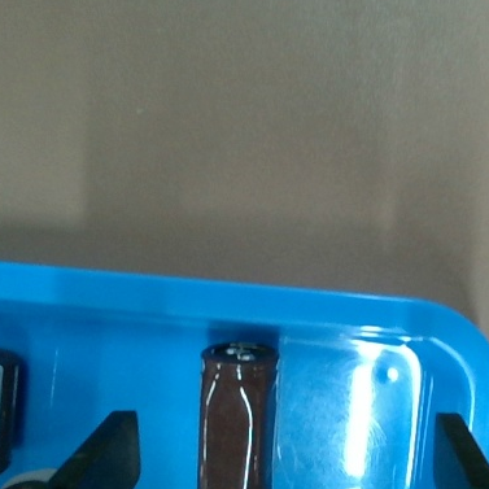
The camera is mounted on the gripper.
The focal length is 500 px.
brown capacitor (x, y):
240,429
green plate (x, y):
no green plate in this image
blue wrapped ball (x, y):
not in this picture
